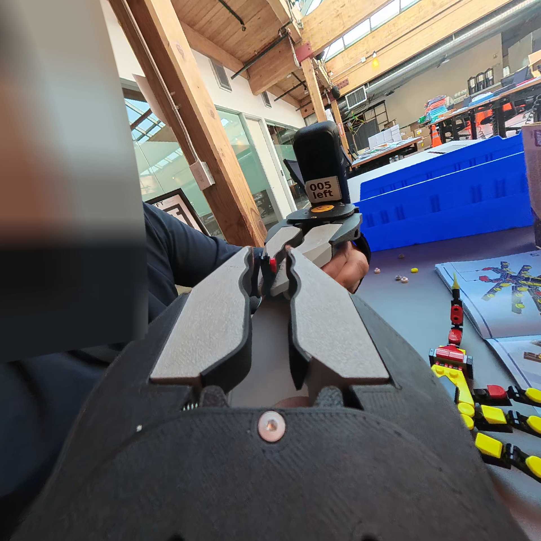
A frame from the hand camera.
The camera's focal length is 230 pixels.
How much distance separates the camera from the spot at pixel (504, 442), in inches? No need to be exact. 5 in
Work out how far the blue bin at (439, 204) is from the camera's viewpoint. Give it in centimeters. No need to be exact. 34 cm
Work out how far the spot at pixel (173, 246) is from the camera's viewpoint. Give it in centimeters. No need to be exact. 40 cm
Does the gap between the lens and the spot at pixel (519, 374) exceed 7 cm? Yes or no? yes
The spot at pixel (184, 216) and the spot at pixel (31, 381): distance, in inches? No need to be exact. 38 in
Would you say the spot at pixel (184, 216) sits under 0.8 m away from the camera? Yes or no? no
